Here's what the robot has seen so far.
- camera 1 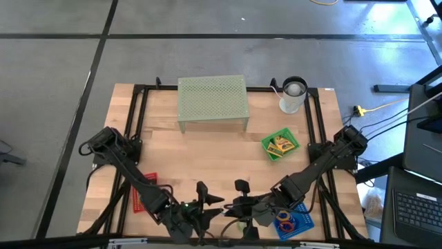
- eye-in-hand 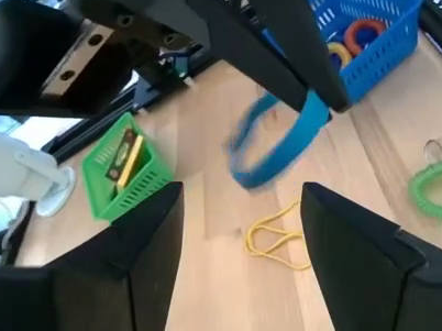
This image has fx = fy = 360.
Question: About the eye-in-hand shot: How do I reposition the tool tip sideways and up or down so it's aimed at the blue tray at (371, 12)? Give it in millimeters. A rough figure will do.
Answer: Right: 168 millimetres, up: 51 millimetres.

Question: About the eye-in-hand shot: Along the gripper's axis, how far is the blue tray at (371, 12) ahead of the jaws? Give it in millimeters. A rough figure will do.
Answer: 320 millimetres.

